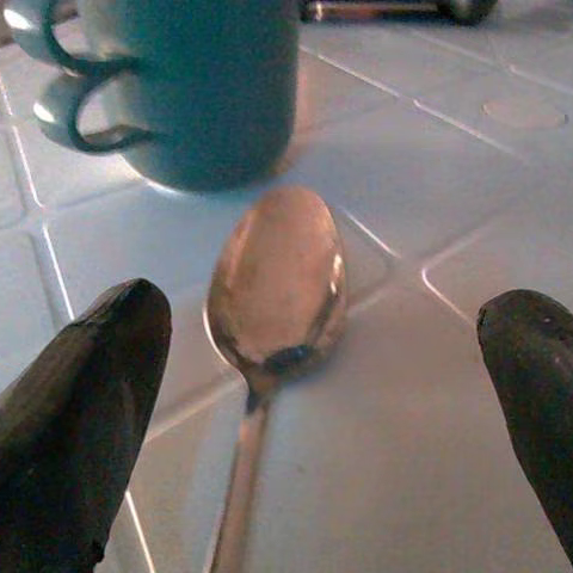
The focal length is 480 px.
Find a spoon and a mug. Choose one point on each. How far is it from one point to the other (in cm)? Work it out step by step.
Spoon: at (277, 281), depth ≈ 13.7 cm
Mug: at (205, 84), depth ≈ 14.9 cm
Difference across the image ≈ 6.5 cm
Depth difference = 14.9 − 13.7 = 1.2 cm
Total distance = √(difference across the image² + depth difference²) = √(6.5² + 1.2²) = 6.6 cm
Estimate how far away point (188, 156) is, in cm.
16.5
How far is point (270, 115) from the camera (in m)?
0.17
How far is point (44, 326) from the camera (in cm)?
12.9
